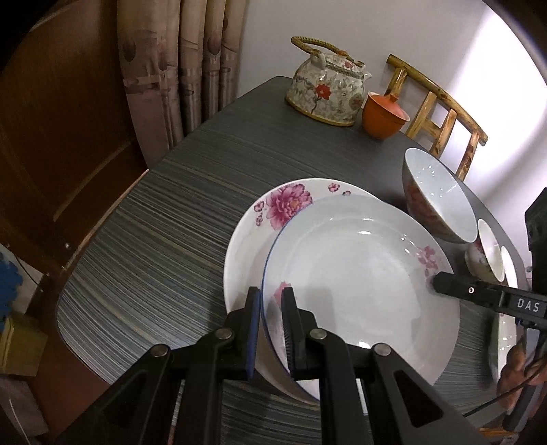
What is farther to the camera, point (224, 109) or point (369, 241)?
point (224, 109)

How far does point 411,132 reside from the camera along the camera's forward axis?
455 mm

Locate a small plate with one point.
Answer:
(503, 335)

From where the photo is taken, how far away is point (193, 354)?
0.210ft

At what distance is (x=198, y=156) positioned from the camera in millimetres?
212

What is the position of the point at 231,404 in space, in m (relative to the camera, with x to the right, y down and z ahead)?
(-0.027, 0.119, 0.111)

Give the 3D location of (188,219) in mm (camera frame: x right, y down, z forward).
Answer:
(-71, -14, 174)

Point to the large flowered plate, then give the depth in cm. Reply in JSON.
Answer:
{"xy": [246, 246], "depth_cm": 14.2}

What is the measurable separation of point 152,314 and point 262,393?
0.325 ft

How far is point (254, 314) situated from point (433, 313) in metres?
0.159

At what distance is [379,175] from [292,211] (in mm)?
180

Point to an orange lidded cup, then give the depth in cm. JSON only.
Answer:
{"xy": [383, 115], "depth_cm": 26.8}

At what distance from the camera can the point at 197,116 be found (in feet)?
2.043

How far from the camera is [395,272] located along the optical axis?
0.543 ft

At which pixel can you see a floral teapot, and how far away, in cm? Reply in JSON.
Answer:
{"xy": [325, 92], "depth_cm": 25.8}

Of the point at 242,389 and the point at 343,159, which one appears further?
the point at 343,159

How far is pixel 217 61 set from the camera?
509 mm

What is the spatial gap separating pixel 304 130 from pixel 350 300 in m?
0.242

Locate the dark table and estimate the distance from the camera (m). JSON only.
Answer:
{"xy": [171, 223], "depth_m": 0.169}

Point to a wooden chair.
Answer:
(441, 113)

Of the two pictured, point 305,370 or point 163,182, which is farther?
point 163,182

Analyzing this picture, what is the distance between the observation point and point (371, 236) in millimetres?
178

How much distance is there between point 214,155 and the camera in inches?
8.56
